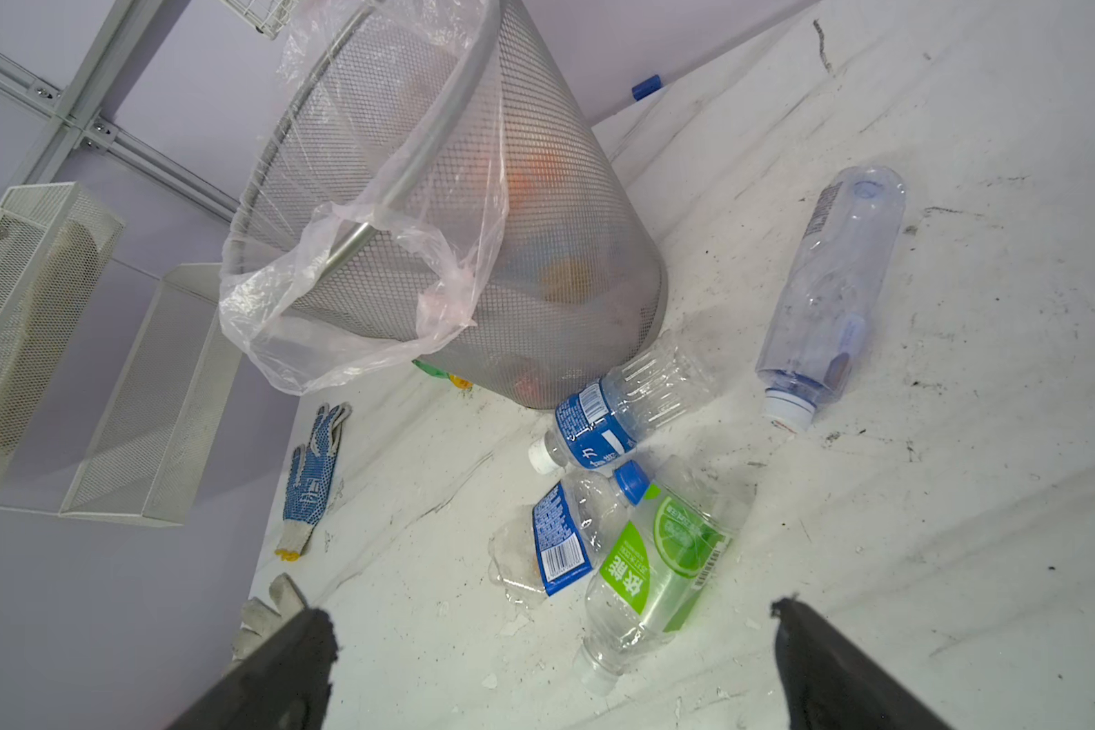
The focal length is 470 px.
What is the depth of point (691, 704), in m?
0.317
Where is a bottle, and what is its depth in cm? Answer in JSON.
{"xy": [828, 297], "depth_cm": 31.2}
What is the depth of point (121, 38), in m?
0.540
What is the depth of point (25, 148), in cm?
61.3
